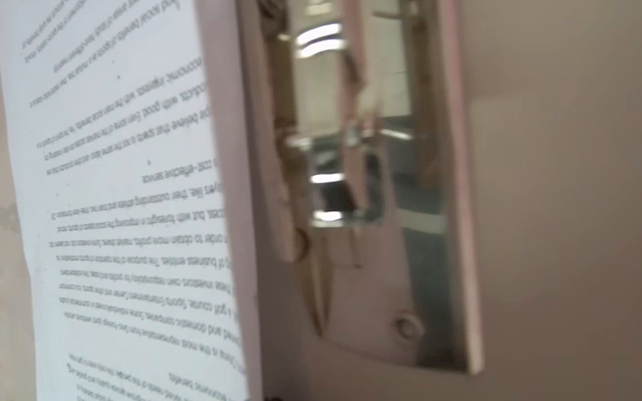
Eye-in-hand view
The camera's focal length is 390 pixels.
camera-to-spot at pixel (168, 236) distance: 106 millimetres
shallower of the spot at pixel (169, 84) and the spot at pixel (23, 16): the spot at pixel (169, 84)
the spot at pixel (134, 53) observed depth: 102 millimetres
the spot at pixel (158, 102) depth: 99 millimetres
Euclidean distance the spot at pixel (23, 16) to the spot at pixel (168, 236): 128 millimetres
